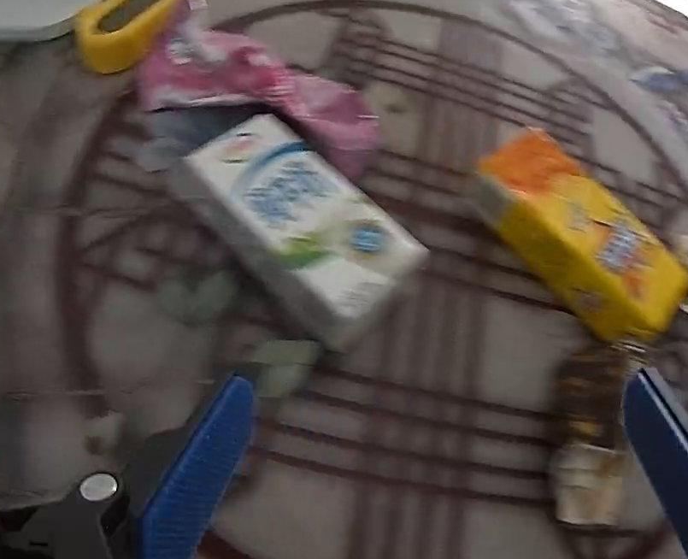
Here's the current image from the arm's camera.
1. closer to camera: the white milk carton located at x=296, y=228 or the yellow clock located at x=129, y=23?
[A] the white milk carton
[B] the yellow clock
[A] the white milk carton
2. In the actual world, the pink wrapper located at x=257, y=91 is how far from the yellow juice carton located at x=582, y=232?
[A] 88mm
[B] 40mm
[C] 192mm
[C] 192mm
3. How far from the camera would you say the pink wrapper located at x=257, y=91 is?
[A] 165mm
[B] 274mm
[B] 274mm
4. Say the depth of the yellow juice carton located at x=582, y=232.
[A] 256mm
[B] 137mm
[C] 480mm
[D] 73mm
[A] 256mm
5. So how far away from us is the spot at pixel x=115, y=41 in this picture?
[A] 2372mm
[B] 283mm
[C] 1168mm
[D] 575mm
[B] 283mm
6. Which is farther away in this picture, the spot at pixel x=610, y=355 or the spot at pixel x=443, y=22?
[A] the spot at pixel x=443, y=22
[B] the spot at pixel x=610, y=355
[A] the spot at pixel x=443, y=22
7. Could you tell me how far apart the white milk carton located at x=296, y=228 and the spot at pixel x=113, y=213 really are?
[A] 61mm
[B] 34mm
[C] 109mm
[C] 109mm
